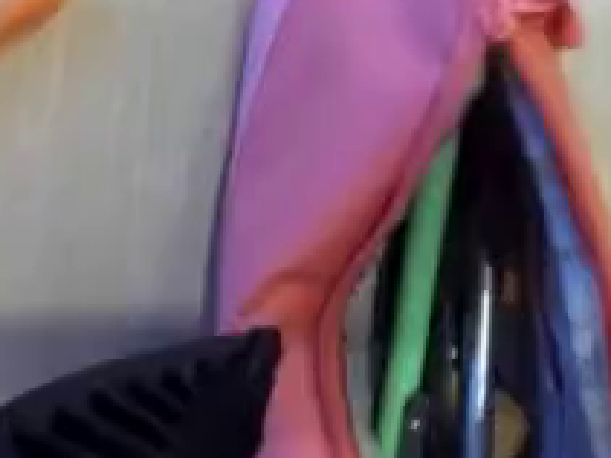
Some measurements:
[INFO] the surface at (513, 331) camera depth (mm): 309
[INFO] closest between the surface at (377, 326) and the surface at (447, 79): surface at (447, 79)
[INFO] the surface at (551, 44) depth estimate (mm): 266
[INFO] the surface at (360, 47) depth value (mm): 276
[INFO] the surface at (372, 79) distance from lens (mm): 268
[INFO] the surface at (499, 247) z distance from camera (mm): 301
